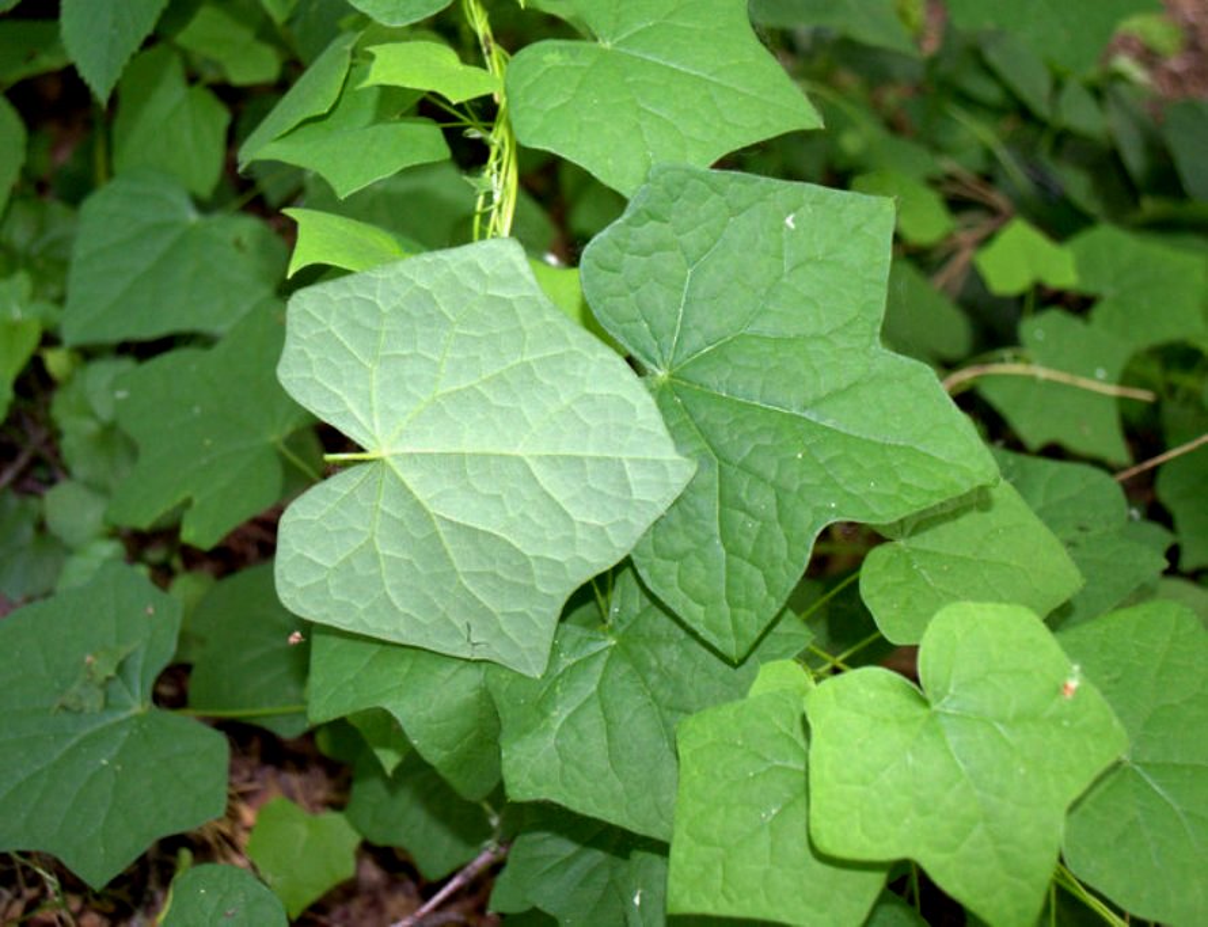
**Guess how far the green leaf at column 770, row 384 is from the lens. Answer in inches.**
16.4

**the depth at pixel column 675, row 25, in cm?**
44.0

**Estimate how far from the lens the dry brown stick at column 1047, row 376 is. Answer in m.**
0.604

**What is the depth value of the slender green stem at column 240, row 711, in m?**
0.509

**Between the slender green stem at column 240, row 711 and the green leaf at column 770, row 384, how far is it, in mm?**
200

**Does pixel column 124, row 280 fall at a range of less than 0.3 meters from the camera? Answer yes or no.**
no

